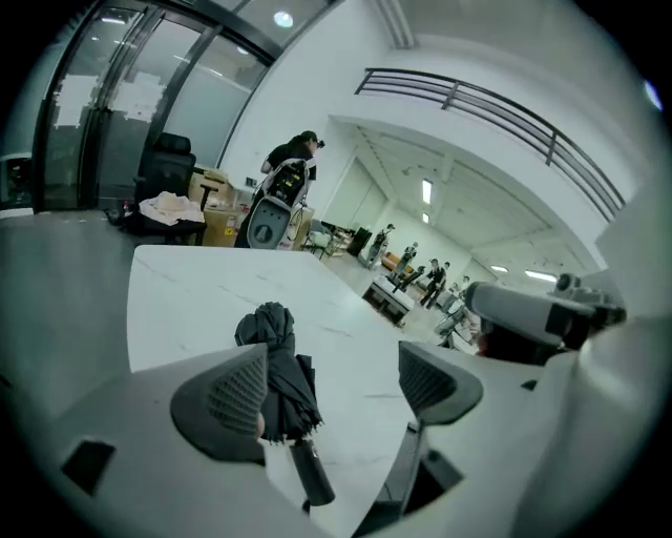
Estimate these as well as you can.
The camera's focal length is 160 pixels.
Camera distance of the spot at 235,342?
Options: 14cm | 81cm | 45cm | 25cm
25cm

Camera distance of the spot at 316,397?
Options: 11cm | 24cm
24cm

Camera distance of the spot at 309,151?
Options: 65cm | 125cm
125cm

